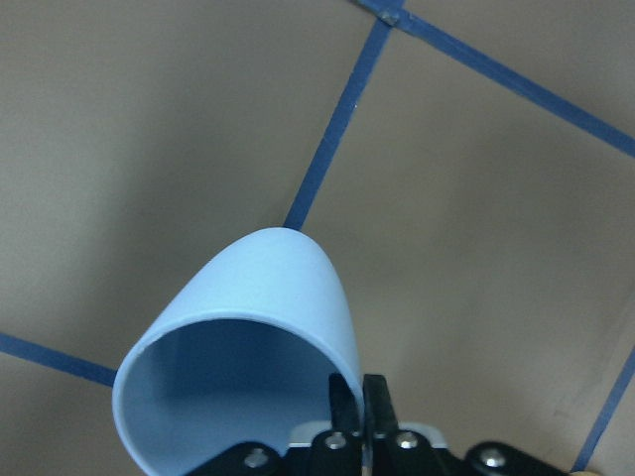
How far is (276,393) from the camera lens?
0.204 metres

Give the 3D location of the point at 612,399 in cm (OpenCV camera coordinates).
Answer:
(20.3, 11.4, 32.7)

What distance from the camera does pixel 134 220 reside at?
25.0 centimetres

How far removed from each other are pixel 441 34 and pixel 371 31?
0.039 meters

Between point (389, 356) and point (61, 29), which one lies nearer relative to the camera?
point (61, 29)

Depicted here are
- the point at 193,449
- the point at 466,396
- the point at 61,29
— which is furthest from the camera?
the point at 466,396

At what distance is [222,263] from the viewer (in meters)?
0.183

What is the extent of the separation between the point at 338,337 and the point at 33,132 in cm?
19.2

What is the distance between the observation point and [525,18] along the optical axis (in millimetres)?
261

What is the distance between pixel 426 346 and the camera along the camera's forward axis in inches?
11.57

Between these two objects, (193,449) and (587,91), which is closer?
(193,449)

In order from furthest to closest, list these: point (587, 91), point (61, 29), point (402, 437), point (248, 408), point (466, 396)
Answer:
point (466, 396) → point (587, 91) → point (61, 29) → point (248, 408) → point (402, 437)

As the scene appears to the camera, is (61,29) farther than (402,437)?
Yes

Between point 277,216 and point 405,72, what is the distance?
0.351 feet

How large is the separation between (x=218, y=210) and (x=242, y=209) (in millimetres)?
13

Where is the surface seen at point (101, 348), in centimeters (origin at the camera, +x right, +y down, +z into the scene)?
(-12.6, 6.2, 26.1)

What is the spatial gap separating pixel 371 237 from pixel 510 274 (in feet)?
0.311

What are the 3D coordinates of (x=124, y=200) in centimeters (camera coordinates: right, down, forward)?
(-10.7, -2.0, 24.7)

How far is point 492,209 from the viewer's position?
0.282m

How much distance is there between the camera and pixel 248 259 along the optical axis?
182 millimetres

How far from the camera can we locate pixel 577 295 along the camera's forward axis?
0.999 feet

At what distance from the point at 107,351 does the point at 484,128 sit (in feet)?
0.825

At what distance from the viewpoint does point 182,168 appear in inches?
9.78
